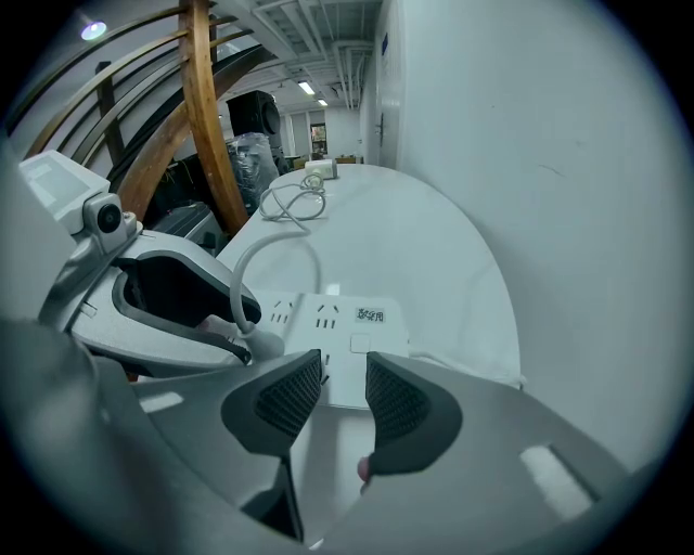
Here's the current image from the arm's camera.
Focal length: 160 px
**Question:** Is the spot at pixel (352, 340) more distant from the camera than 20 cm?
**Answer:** No.

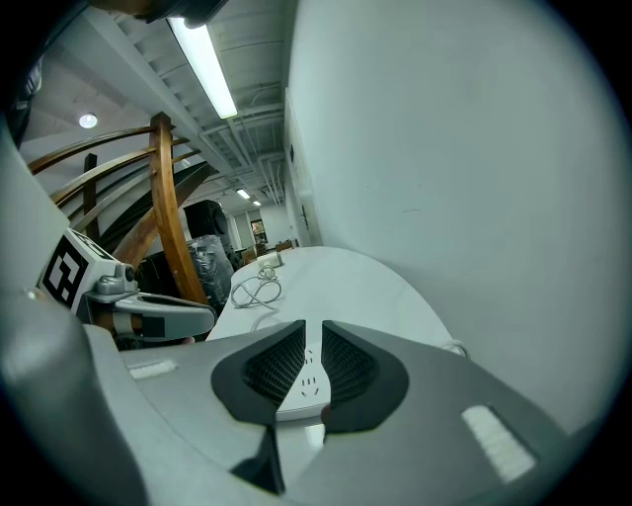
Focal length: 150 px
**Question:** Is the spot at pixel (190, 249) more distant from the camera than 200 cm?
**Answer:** No.

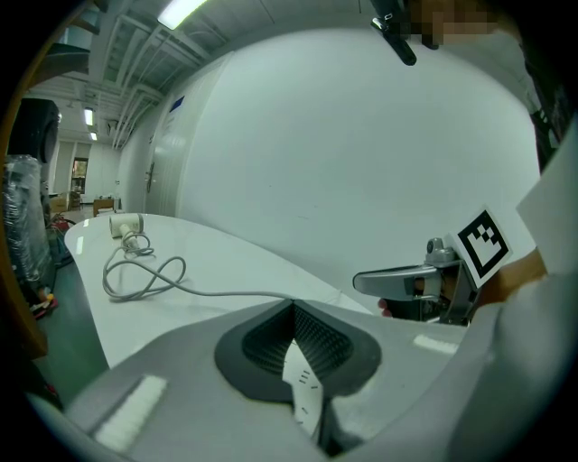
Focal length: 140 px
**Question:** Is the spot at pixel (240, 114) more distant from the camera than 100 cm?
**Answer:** No.

